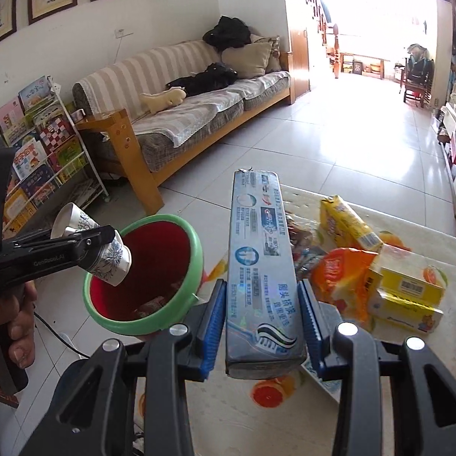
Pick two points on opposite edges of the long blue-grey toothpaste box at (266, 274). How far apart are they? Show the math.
Real size ≈ 3.4 cm
Opposite edges: (228, 274), (294, 274)
Size in the image = 294 - 228 = 66 px
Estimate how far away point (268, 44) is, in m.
1.657
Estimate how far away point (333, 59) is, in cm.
302.8
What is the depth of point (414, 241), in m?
0.373
